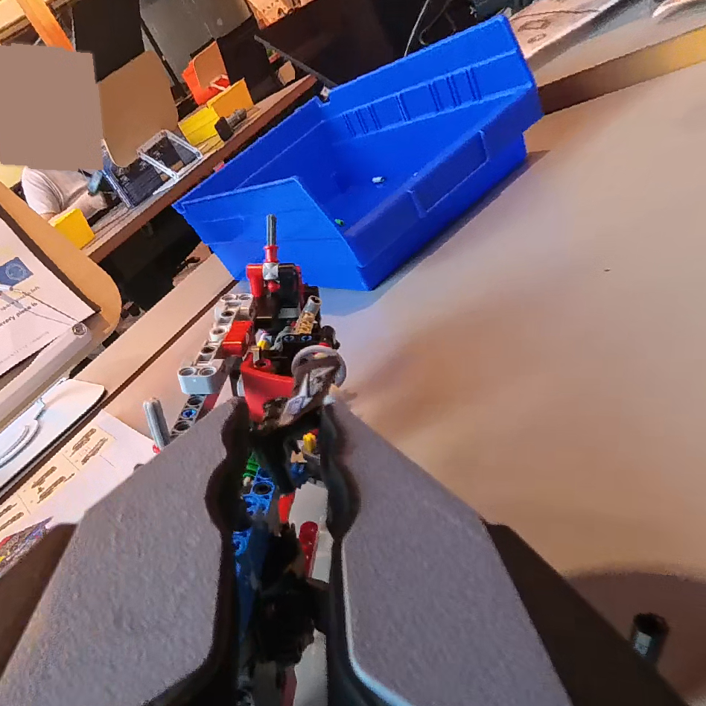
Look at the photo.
Of the surface at (33, 435) and the surface at (192, 178), which one is farther from the camera?
surface at (192, 178)
Of the surface at (110, 287) and the surface at (188, 388), which one is farther from the camera?
surface at (110, 287)
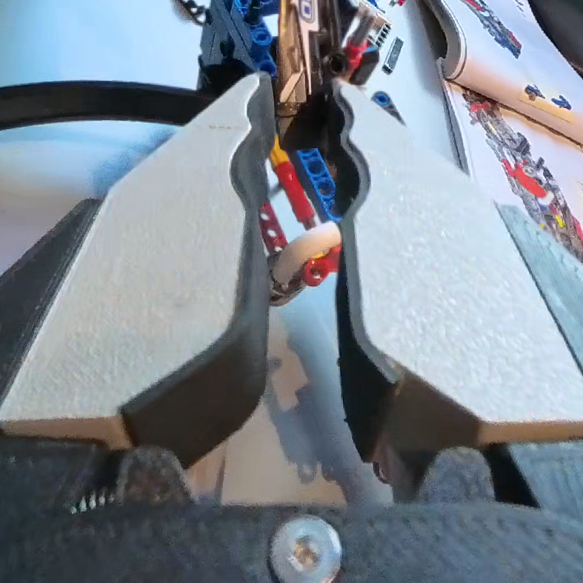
Of the surface at (364, 347) and the surface at (370, 141), which one is farther from the camera?
surface at (370, 141)
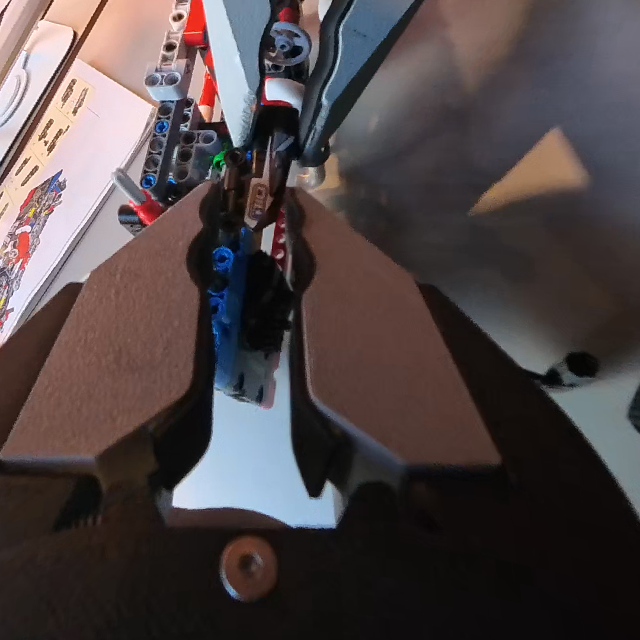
Of the surface at (141, 144) and the surface at (417, 188), which one is farther from the camera?
surface at (141, 144)
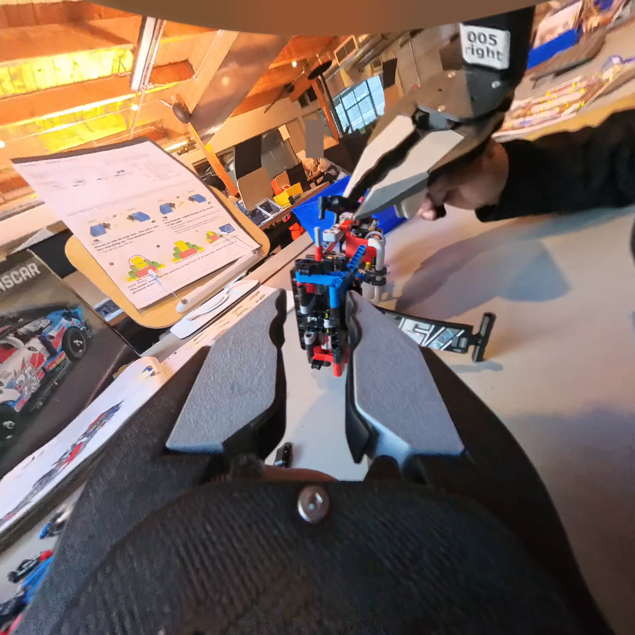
Of the surface at (593, 449) and the surface at (53, 374), which one is farther from the camera?
surface at (53, 374)
